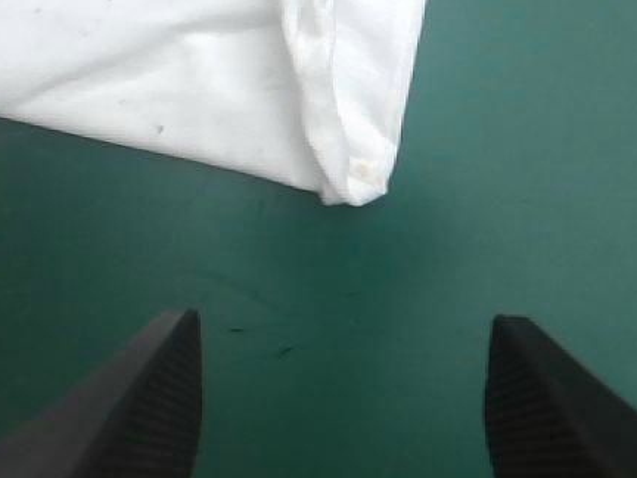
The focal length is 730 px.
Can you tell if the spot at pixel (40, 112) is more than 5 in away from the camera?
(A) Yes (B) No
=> (A) Yes
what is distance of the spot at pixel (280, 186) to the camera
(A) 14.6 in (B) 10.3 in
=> (B) 10.3 in
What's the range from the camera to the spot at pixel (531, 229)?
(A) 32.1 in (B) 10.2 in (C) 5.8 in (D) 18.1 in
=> (B) 10.2 in
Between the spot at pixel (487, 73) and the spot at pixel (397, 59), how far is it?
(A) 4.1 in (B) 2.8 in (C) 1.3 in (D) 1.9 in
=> (C) 1.3 in
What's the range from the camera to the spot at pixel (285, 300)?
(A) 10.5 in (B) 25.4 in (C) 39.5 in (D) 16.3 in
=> (A) 10.5 in
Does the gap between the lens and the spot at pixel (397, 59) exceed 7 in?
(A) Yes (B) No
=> (A) Yes
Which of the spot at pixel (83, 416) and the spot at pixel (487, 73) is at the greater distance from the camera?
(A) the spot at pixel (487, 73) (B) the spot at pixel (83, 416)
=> (A) the spot at pixel (487, 73)
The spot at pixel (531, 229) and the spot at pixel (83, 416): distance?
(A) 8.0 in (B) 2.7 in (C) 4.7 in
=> (A) 8.0 in
